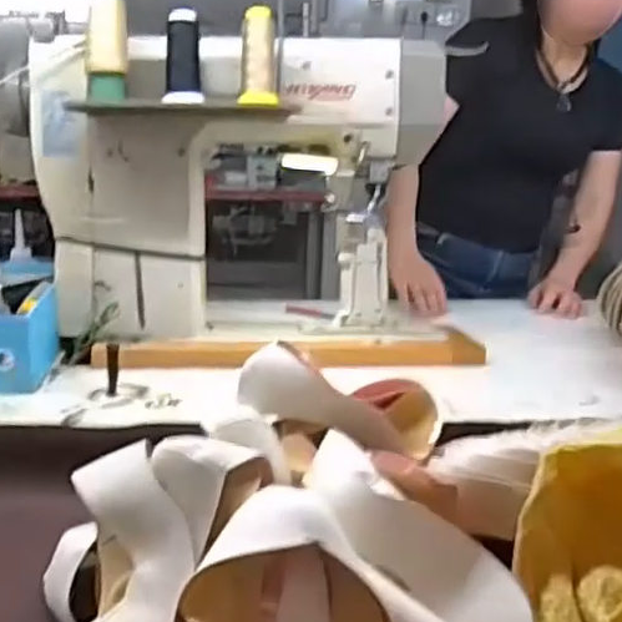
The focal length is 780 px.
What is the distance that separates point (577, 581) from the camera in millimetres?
653

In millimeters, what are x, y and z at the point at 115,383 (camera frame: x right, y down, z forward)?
(-245, 91, 976)

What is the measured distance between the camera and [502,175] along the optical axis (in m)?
1.528

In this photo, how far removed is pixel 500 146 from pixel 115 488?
1126mm

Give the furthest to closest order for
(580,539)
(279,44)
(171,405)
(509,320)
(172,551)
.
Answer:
(509,320) > (279,44) > (171,405) > (580,539) > (172,551)

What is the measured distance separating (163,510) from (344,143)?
0.658 m

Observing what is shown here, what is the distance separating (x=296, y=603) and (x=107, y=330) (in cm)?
61.5

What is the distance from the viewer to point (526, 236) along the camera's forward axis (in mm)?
1559

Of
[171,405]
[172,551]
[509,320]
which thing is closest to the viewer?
[172,551]

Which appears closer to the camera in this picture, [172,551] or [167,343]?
[172,551]

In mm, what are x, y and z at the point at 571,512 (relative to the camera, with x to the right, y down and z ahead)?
(216, 167, 663)

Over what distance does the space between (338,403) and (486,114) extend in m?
0.904

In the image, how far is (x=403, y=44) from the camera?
108.4cm

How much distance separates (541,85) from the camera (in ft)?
4.845

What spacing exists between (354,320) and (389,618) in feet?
2.160

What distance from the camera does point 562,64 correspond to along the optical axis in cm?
145.7

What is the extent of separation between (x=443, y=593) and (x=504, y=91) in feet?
3.590

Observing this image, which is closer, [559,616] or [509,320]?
[559,616]

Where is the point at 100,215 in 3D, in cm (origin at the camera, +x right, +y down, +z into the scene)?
(-30.1, -13.7, 110.5)

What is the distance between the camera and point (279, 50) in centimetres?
104.4

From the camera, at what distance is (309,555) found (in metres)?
0.596

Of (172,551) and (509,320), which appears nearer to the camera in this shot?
(172,551)

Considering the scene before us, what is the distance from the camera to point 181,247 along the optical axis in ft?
3.666
